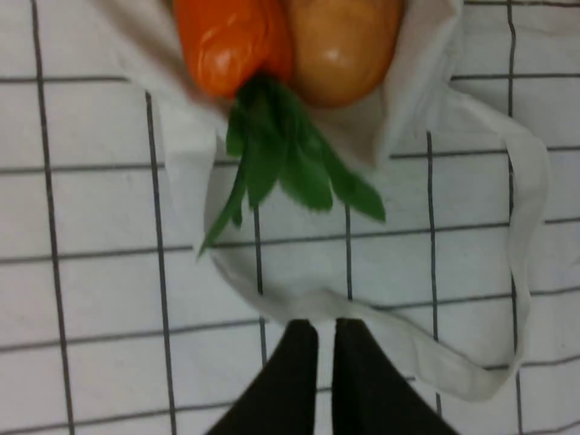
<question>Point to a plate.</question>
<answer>I can't find the plate in this picture.</answer>
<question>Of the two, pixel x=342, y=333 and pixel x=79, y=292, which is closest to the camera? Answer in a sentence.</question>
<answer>In this photo, of pixel x=342, y=333 and pixel x=79, y=292, the one closer to the camera is pixel x=342, y=333.</answer>
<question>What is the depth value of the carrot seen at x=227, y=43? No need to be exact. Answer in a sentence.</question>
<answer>From the lens, the carrot seen at x=227, y=43 is about 19 cm away.</answer>
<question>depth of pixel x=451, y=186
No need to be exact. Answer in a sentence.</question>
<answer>In camera coordinates, pixel x=451, y=186 has a depth of 29 cm.</answer>
